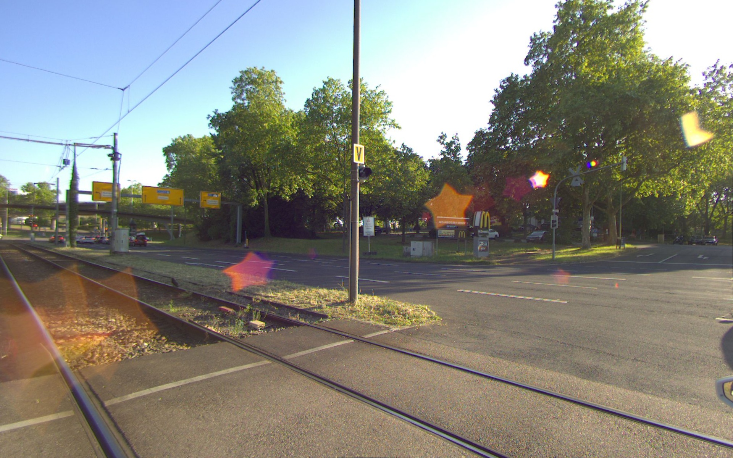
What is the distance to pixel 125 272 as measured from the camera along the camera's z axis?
50.2ft

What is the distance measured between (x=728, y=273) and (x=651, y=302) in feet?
39.2

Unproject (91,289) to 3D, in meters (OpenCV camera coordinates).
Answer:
(-8.04, 1.60, 10.88)

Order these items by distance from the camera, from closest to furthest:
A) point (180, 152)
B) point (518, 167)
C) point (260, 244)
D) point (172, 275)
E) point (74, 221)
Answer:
point (172, 275)
point (518, 167)
point (74, 221)
point (260, 244)
point (180, 152)

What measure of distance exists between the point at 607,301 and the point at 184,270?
14055 mm

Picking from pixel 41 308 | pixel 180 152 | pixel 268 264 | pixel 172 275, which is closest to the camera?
pixel 41 308

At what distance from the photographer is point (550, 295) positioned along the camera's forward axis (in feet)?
33.6

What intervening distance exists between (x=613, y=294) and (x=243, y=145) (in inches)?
1701

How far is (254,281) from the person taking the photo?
11.6m

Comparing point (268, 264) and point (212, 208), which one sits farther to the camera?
point (212, 208)

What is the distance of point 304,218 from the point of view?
53319 millimetres

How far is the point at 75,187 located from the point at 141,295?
3524 centimetres

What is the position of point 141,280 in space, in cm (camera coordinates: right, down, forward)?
(-791, 164, 1307)

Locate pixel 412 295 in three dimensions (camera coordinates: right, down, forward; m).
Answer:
(1.16, 1.67, 10.23)

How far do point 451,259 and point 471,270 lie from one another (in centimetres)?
700

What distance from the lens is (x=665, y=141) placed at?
2947cm

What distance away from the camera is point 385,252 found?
31.3 metres

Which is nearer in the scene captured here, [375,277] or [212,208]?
[375,277]

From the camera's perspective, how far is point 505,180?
34103mm

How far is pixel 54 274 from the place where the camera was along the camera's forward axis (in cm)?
1390

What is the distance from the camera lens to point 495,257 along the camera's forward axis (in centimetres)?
2732

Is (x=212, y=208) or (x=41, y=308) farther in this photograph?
(x=212, y=208)

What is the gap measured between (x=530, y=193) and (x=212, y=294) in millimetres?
34686
